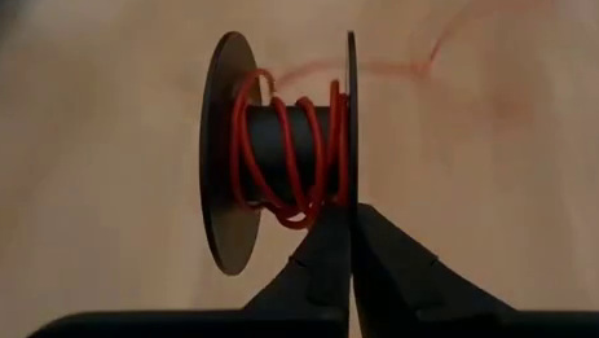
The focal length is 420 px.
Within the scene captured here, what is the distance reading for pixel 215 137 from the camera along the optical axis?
10.8 cm

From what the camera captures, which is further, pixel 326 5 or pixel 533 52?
pixel 326 5

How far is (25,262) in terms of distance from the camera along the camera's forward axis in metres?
0.267

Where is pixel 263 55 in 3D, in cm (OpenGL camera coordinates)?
(-2.8, 8.8, -32.3)

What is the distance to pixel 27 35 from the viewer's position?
0.365 metres

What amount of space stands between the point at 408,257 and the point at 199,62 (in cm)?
28.7

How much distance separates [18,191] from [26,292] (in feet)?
0.242

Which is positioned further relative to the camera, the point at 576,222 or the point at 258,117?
the point at 576,222

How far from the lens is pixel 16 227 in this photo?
28.0 cm

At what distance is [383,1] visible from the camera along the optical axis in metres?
0.334

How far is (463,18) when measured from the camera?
0.316 meters

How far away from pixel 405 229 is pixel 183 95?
0.615 feet

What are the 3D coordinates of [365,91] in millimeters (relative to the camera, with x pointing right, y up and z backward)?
(47, 55, -296)

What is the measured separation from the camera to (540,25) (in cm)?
30.4

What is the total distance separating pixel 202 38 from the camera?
33.9 cm

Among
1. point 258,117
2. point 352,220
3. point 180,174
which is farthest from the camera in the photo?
point 180,174

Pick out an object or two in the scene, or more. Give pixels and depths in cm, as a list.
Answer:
- spool (282, 169): 11.3 cm

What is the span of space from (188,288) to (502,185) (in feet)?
0.645
